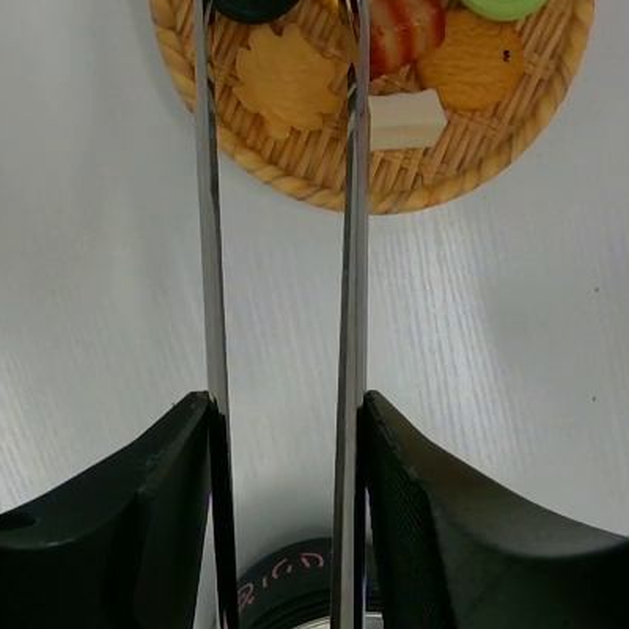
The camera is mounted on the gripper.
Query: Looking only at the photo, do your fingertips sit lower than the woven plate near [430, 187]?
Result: Yes.
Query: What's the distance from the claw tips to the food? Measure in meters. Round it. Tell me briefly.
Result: Something like 0.16 meters.
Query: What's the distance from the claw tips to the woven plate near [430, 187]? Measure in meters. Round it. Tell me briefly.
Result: Something like 0.14 meters.
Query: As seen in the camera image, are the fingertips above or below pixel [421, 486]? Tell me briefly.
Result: In the camera image, the fingertips are above pixel [421, 486].
